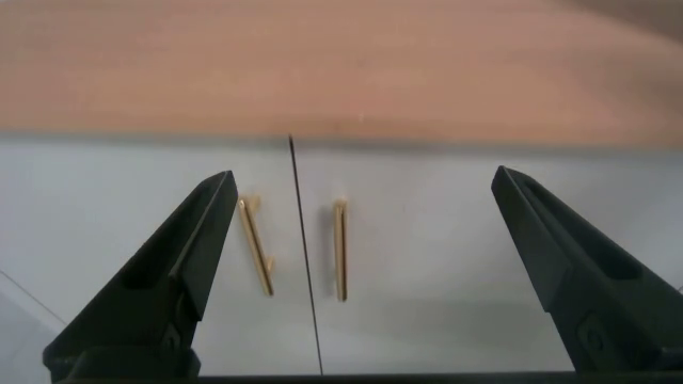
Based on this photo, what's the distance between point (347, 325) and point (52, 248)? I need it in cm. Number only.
37.7
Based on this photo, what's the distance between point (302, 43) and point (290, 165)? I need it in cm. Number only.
14.8
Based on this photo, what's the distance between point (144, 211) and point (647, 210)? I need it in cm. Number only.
44.7
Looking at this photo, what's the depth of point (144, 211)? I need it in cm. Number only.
32.8
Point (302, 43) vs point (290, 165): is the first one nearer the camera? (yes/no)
No
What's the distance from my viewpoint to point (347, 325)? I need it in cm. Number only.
50.8
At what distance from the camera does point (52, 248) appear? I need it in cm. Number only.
38.7
